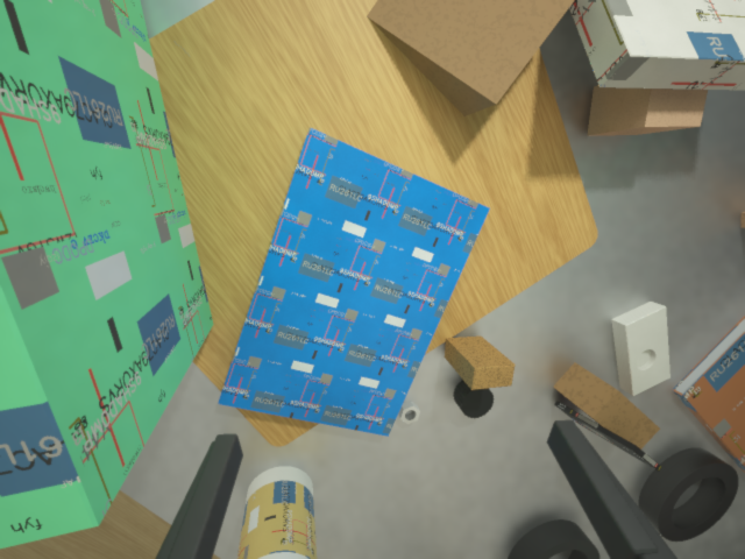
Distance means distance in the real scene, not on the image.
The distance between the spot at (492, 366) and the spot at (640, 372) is 196 millimeters.
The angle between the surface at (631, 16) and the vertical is 58 deg.
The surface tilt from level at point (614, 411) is 0 deg.
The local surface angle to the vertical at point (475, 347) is 0 deg.
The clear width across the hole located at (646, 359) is 22 millimeters.
